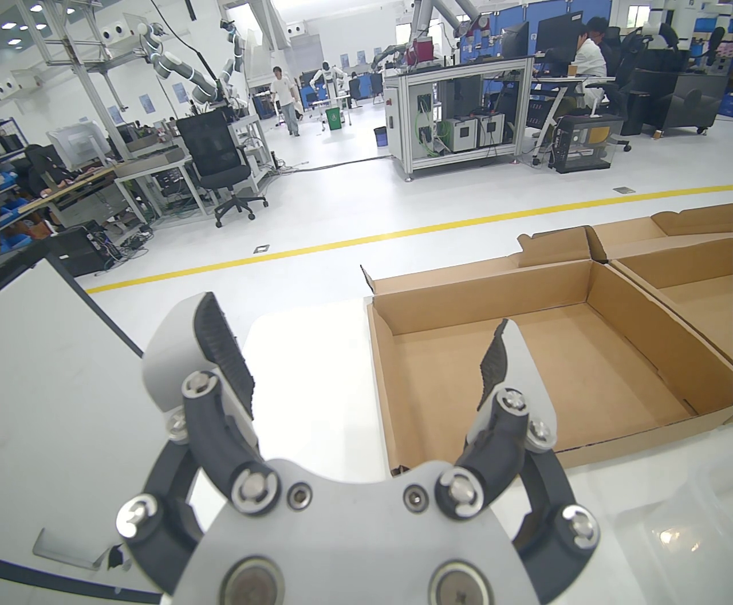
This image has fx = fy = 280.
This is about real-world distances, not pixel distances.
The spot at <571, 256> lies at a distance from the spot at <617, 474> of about 0.29 m.
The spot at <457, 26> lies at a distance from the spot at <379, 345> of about 4.06 m.
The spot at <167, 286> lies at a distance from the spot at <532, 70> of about 3.79 m.
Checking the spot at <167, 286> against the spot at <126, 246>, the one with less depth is the spot at <167, 286>.
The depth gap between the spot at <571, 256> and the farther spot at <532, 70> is 2.01 m.
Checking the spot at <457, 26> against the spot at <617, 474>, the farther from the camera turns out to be the spot at <457, 26>.
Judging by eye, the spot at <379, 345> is 0.31 m from the camera.
